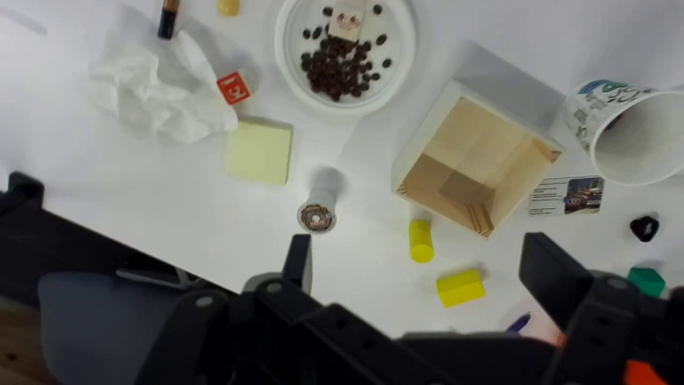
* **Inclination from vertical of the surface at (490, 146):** 88°
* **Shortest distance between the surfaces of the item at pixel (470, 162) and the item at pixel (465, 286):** 0.098 m
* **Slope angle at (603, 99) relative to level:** 87°
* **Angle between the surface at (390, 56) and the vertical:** 89°
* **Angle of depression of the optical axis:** 61°
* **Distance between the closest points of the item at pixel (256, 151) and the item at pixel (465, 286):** 0.257 m
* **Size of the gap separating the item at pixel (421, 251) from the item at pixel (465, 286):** 0.083 m
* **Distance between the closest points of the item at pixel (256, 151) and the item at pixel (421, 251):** 0.173 m
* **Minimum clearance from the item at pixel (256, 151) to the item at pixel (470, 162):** 0.132 m
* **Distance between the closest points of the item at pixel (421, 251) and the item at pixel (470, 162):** 0.039 m
